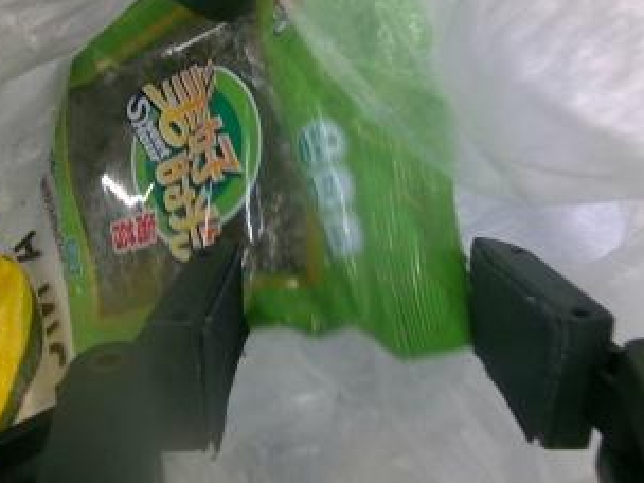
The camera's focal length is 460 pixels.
| more remote of the spot at [636, 333] and the spot at [15, 359] | The spot at [15, 359]. |
| 3D dist the spot at [467, 424] to the spot at [517, 471] | 2cm. |
| camera proximity the spot at [524, 390] vs the spot at [467, 424] | The spot at [524, 390]. |
| distance camera to the spot at [414, 320] | 9cm. |
| camera-to-spot at [517, 471] distance | 14cm. |
| Euclidean the spot at [414, 320]–the spot at [15, 359] | 18cm. |
| d(the spot at [386, 376], the spot at [636, 333]) | 8cm. |
